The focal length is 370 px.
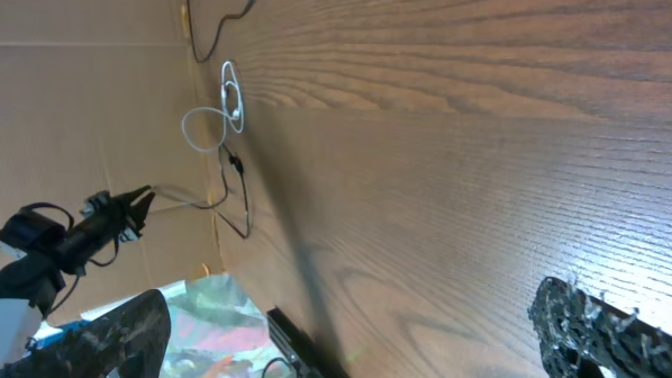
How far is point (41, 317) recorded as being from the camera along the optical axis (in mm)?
518

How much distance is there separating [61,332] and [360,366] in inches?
29.99

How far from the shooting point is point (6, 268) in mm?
508

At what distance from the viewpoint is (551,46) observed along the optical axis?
0.679ft

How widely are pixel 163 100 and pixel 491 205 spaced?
2.658 feet

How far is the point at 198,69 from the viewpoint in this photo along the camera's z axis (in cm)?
83.0

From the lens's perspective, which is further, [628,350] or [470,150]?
[470,150]

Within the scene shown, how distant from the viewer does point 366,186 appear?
1.257 feet

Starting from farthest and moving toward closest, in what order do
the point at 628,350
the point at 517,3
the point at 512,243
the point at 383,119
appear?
the point at 383,119
the point at 512,243
the point at 517,3
the point at 628,350

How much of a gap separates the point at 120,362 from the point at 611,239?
0.236 m

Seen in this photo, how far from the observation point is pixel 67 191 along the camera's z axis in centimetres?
78.7

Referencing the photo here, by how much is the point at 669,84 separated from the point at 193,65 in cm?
87.2

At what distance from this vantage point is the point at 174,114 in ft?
2.848

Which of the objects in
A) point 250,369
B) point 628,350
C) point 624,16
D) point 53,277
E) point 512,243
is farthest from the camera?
point 250,369

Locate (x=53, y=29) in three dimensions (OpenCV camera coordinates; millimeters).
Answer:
(-558, -314, 717)

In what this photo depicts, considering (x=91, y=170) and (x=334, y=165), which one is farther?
(x=91, y=170)

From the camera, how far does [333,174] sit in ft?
1.426

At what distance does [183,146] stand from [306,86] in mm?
561

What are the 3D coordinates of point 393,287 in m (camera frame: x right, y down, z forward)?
(0.060, 0.102, 0.379)

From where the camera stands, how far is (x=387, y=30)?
31.3 cm

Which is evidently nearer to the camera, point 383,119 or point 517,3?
point 517,3

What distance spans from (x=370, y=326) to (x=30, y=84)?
2.603 ft

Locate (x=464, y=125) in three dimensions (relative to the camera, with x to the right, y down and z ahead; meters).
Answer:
(0.095, -0.047, 0.267)
